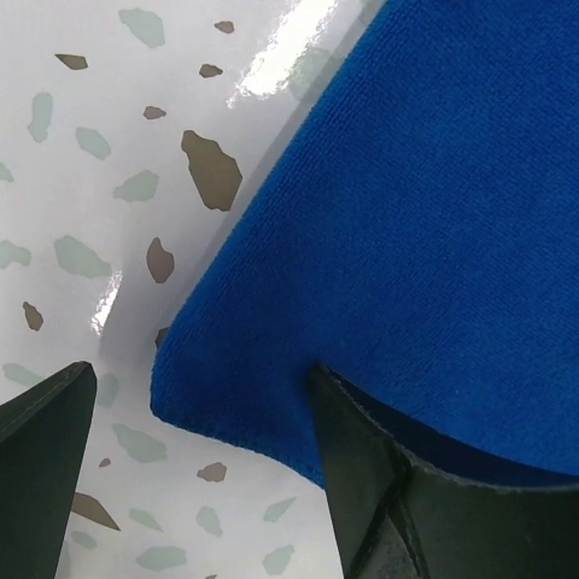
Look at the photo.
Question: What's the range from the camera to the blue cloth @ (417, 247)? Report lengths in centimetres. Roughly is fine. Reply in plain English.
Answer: The range from the camera to the blue cloth is 14 cm.

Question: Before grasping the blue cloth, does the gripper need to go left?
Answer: no

